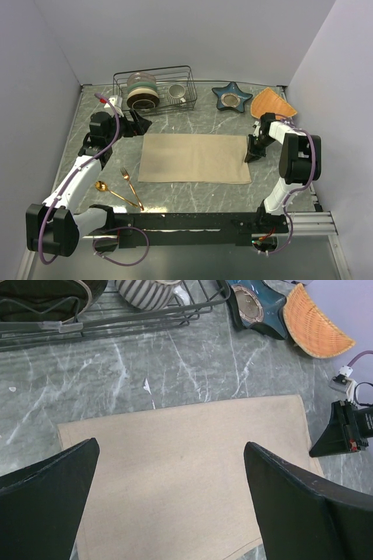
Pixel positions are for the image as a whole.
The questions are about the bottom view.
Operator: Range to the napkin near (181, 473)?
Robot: Roughly 0.383 meters.
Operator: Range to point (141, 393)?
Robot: Roughly 0.388 meters.
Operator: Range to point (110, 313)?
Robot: Roughly 0.398 meters.
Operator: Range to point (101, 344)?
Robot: Roughly 0.378 meters.
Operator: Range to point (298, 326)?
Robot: Roughly 0.685 meters.
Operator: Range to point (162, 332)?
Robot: Roughly 0.444 meters.
